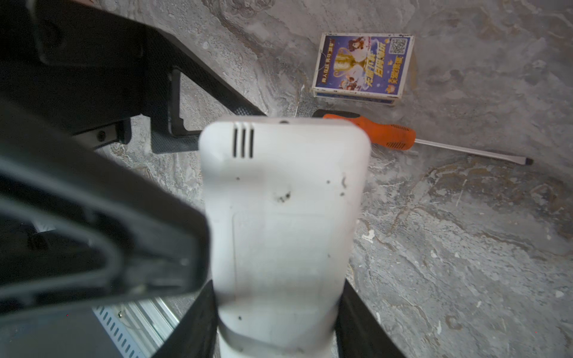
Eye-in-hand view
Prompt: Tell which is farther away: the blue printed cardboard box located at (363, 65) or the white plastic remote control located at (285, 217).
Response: blue printed cardboard box

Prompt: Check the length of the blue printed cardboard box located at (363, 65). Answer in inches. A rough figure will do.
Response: 4

